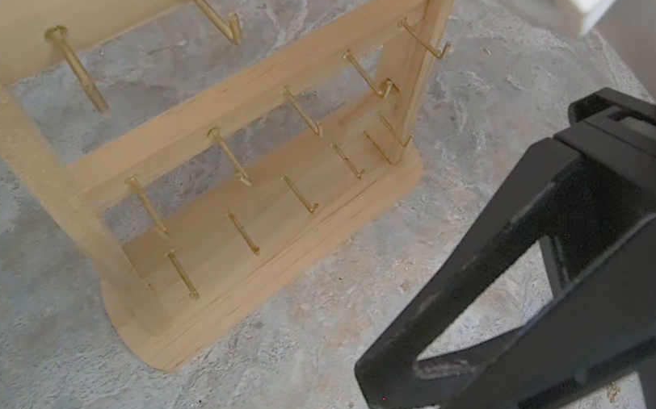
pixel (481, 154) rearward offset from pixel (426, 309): 32.0 cm
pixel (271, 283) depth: 39.6 cm
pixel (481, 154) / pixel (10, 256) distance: 35.4 cm
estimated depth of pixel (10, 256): 40.1 cm
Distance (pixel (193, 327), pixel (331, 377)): 9.6 cm
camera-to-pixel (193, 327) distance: 38.0 cm
